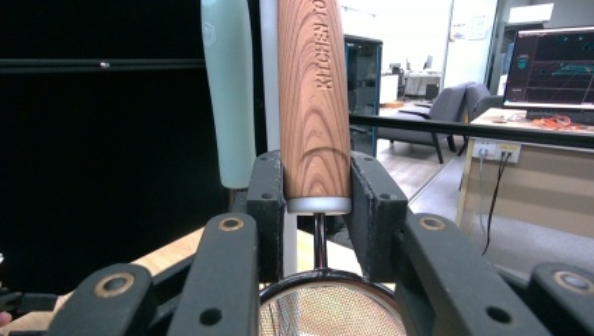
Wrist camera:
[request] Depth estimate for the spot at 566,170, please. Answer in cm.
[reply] 118.8cm.
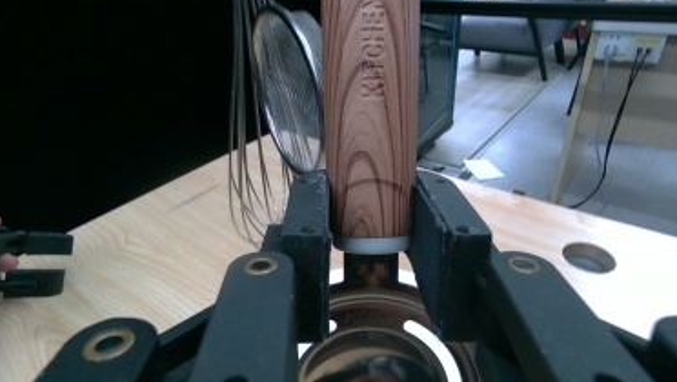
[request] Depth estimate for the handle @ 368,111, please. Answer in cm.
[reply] 9.4cm.
